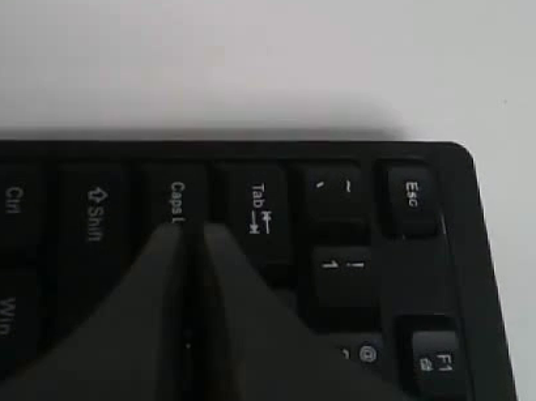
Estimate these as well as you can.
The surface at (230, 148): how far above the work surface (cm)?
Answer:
1.7
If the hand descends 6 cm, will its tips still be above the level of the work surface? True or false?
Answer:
False.
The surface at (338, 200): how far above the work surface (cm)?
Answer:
2.2
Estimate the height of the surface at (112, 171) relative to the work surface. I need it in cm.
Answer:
1.9
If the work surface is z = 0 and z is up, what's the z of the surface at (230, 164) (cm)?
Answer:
2.0
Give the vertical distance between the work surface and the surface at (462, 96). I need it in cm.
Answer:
0.0
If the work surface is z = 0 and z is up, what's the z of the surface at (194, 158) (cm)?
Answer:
1.7
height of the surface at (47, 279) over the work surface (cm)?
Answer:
1.8
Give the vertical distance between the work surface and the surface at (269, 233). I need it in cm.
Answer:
2.2
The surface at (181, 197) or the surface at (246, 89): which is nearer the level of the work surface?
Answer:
surface at (246, 89)
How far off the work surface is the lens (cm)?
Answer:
16.6
